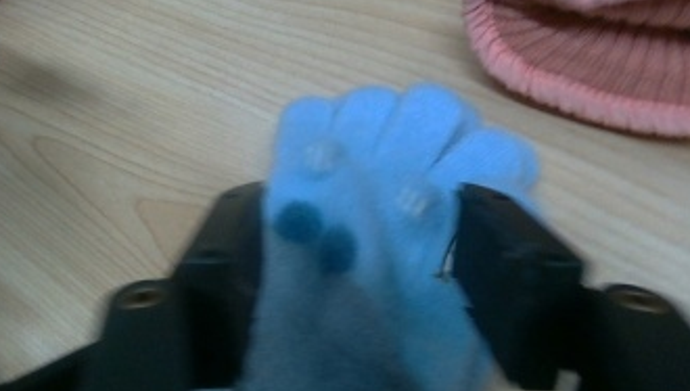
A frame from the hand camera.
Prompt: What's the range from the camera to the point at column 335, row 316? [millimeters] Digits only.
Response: 99

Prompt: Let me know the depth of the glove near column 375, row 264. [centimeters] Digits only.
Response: 12.1

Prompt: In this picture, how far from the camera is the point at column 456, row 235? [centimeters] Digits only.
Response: 10.0

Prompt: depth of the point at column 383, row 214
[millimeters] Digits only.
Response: 129

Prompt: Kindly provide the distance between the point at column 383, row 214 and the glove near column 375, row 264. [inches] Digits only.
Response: 0.6

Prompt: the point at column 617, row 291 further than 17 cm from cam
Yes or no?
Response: No

